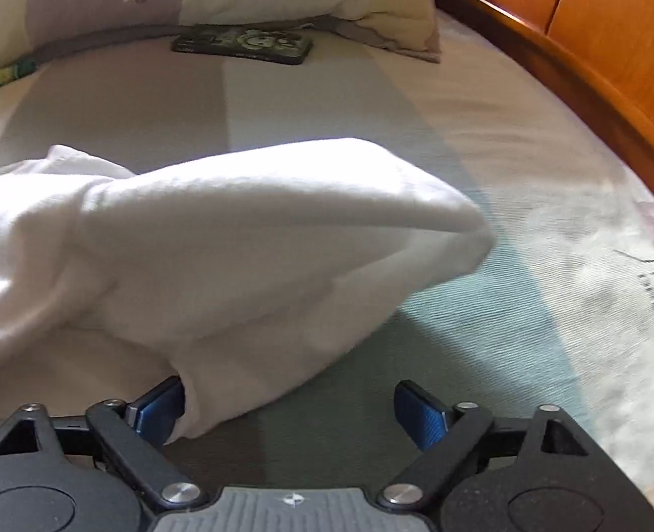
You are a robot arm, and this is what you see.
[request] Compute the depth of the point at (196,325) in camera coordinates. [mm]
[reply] Approx. 121mm
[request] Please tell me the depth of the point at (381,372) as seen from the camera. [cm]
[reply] Approx. 17cm
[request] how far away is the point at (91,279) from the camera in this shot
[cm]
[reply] Approx. 11cm
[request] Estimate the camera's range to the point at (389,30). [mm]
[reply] Approx. 421mm
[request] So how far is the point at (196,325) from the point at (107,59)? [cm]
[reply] Approx. 43cm
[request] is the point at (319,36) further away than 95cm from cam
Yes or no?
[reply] No
